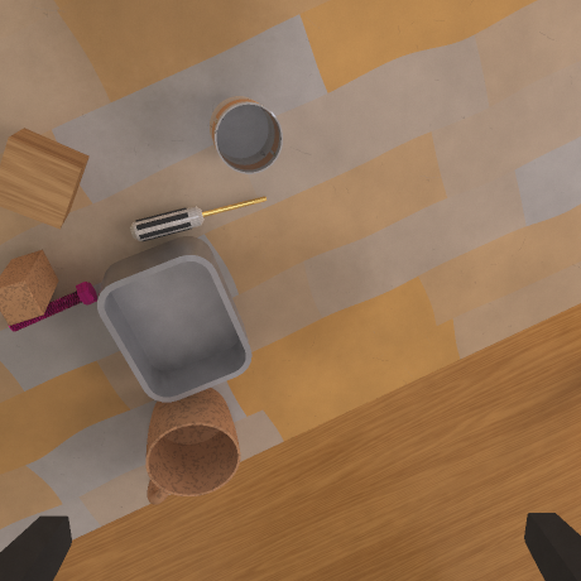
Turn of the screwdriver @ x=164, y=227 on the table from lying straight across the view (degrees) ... 12 deg
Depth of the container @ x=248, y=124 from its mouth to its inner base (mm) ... 49 mm
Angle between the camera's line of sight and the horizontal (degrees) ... 64 deg
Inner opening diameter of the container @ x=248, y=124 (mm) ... 42 mm
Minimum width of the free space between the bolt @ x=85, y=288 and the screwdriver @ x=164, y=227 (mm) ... 50 mm
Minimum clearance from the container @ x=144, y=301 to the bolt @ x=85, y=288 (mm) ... 6 mm
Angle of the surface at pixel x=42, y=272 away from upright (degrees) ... 0 deg
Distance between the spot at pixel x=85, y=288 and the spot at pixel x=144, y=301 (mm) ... 45 mm
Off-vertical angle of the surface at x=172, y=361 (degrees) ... 90 deg
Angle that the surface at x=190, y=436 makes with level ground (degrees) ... 0 deg
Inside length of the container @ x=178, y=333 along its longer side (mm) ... 100 mm
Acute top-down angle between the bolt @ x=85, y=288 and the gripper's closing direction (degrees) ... 21 deg
